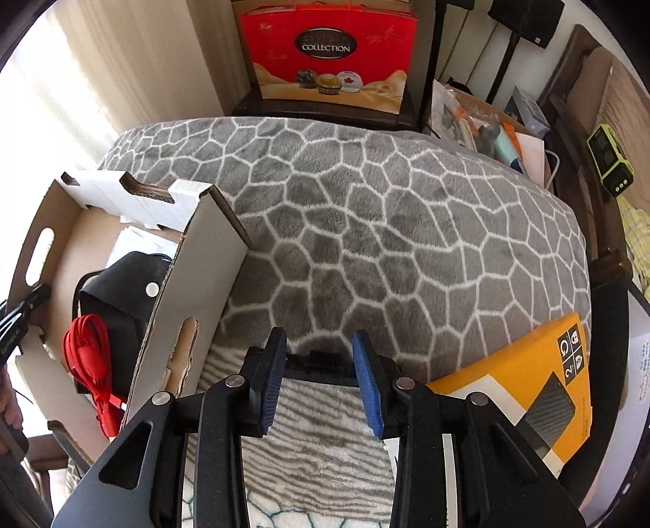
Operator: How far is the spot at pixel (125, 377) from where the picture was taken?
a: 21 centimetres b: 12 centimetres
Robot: b
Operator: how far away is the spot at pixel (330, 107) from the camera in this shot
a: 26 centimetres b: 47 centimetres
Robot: b
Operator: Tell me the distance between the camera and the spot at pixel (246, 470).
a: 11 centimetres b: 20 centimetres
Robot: a
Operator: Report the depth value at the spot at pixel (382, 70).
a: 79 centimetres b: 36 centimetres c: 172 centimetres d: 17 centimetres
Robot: b
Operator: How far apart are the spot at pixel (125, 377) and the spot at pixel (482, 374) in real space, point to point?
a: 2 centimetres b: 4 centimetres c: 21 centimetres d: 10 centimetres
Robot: c
